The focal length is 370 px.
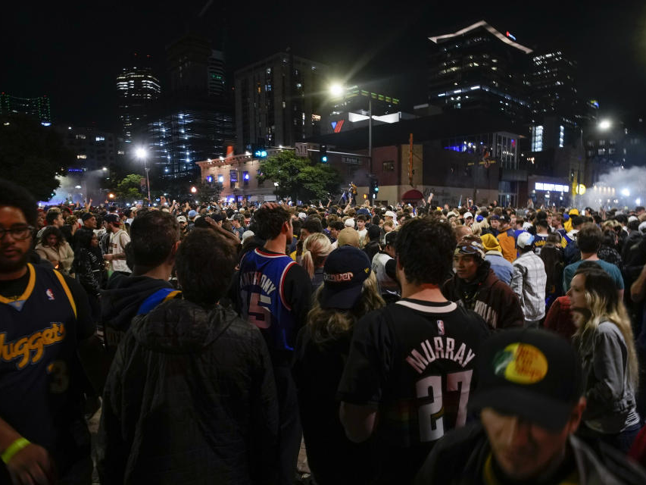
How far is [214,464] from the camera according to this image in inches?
77.1

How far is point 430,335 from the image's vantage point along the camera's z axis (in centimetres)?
206

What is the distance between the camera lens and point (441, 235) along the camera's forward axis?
2317 millimetres

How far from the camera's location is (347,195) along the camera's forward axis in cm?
4305

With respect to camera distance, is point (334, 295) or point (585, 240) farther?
point (585, 240)

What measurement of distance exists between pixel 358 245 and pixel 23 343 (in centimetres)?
472

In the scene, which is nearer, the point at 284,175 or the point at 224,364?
the point at 224,364

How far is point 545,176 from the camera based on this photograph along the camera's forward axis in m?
70.9

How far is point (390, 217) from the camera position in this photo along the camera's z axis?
34.5ft

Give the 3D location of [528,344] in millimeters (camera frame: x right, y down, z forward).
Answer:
(647, 319, 1148)

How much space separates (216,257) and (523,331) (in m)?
1.57

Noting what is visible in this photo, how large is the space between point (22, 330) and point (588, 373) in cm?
392

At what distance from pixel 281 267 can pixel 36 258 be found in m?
3.31

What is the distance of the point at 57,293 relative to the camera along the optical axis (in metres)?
2.51

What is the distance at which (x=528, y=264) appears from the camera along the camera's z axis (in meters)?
5.58

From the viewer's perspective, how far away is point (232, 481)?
1997 millimetres

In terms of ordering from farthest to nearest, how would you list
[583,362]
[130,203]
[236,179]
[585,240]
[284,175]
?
[130,203] > [236,179] > [284,175] > [585,240] > [583,362]

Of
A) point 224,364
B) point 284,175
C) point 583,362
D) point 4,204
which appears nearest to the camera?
point 224,364

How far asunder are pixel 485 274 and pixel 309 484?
273cm

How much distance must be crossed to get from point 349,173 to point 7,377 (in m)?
58.2

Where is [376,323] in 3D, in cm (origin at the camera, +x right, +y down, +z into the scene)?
(30, 45, 209)

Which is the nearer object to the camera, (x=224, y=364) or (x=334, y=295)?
(x=224, y=364)

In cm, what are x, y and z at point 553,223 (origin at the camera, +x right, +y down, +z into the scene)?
(735, -59, 1160)
